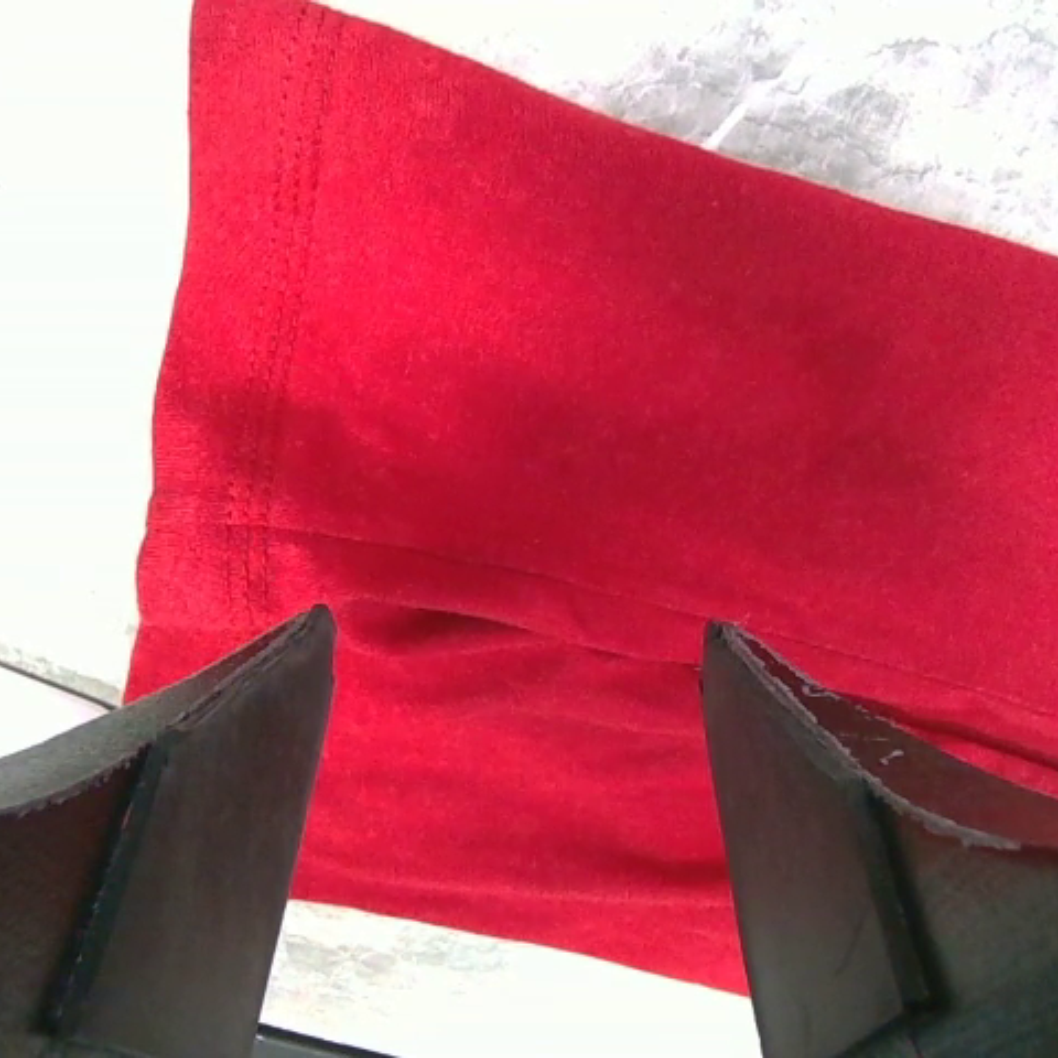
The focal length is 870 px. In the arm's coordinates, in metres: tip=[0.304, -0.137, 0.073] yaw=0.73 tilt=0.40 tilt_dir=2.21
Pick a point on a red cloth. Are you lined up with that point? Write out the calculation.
Red cloth: pixel (541, 386)
Going straight down, the gripper lands at: (517, 491)
Error right in the image ≈ 0.005 m
Error up in the image ≈ 0.025 m
Image right, in the arm's axes = (cos(yaw), sin(yaw)) = (cos(0.73), sin(0.73)) = (0.745, 0.667)
Image up, in the arm's axes = (-sin(yaw), cos(yaw)) = (-0.667, 0.745)
Move = error right · image right + error up · image up = 0.005 · (0.745, 0.667) + 0.025 · (-0.667, 0.745) = (-0.013, 0.022) m
Goal = tip + move = (0.304, -0.137) + (-0.013, 0.022) = (0.291, -0.115) m
Distance to move = √((-0.013)² + 0.022²) = 0.026 m
Lined up (within 0.02 m)? 0.026 ≥ 0.02, so no
